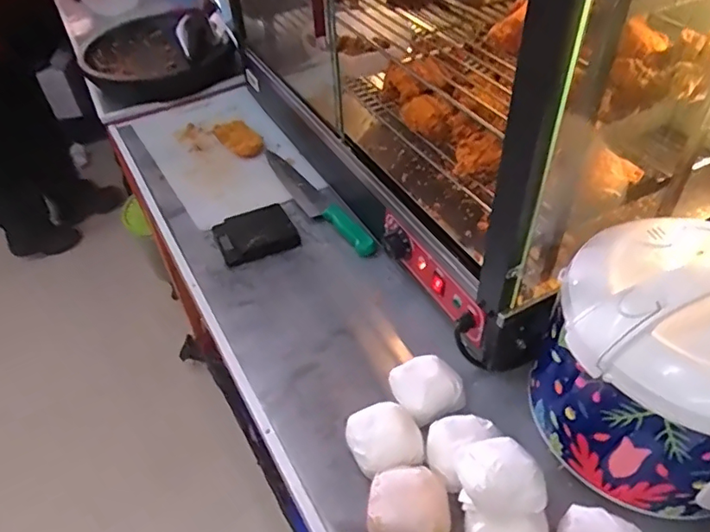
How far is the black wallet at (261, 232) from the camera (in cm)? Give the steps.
Edge pixels: (218, 247), (293, 224)
True size across the view ≈ 13.1 cm
Size in the image = √((293 - 218)² + (247 - 224)²) = 78 px
Focal length ≈ 550 px
Depth = focal length × true size / size in the image = 550 × 13.1 / 78 = 92.4 cm
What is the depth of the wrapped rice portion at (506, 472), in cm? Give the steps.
Edge pixels: (457, 475), (544, 475)
True size across the view ≈ 8.6 cm
Size in the image = 544 - 457 = 87 px
Depth = focal length × true size / size in the image = 550 × 8.6 / 87 = 54.4 cm
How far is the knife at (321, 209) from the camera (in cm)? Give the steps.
Edge pixels: (267, 158), (377, 250)
True size across the view ≈ 26.0 cm
Size in the image = √((377 - 267)² + (250 - 158)²) = 143 px
Depth = focal length × true size / size in the image = 550 × 26.0 / 143 = 100.0 cm
